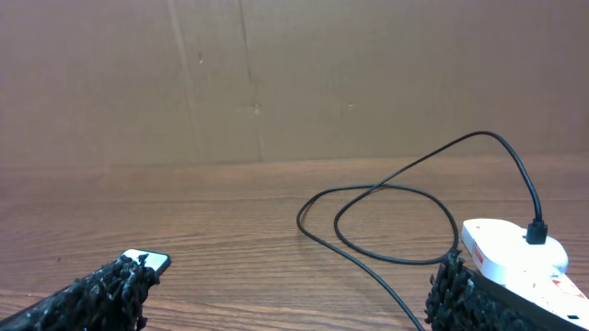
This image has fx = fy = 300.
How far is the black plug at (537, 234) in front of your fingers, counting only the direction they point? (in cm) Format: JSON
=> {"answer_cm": 15.1}
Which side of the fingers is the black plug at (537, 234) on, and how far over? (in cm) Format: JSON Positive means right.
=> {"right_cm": 22.5}
